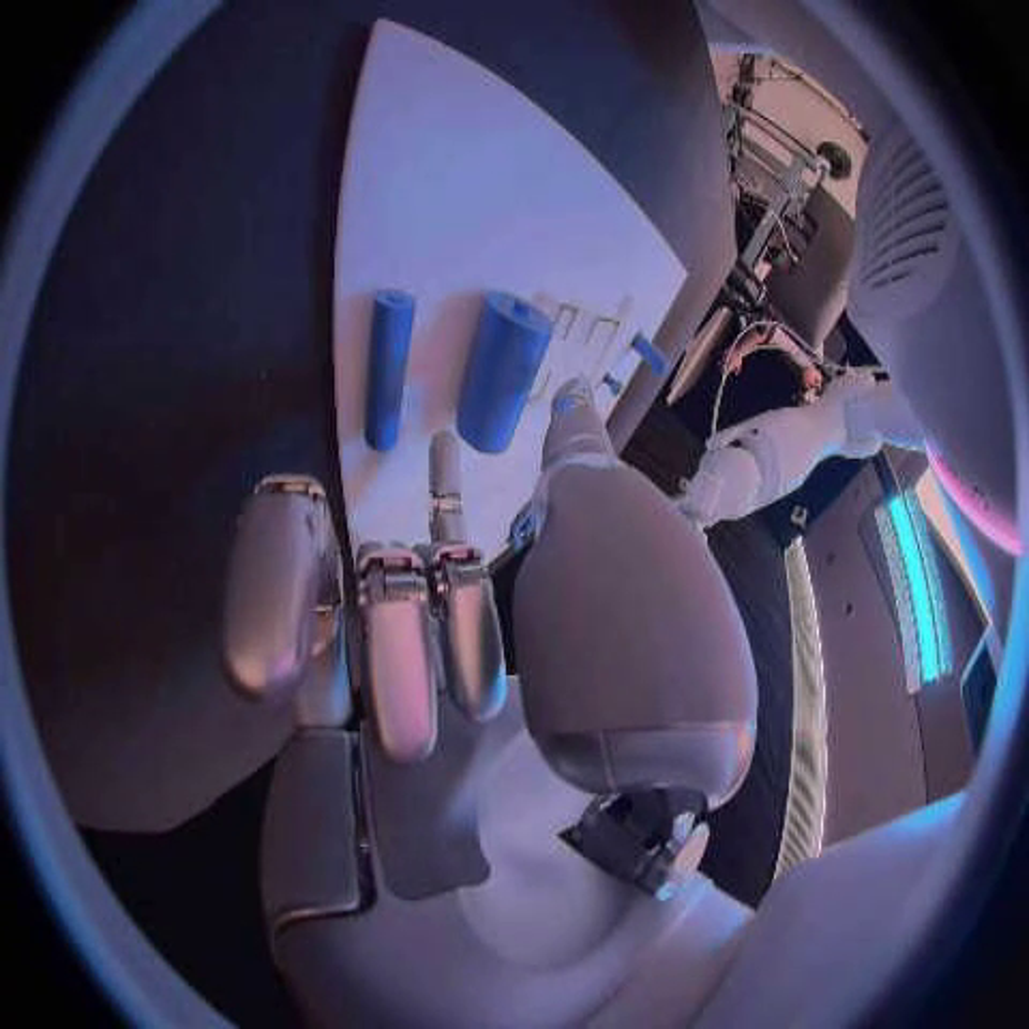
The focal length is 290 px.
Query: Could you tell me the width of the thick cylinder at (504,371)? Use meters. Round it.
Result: About 0.03 meters.
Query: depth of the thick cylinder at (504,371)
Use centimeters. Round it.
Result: About 12 centimeters.
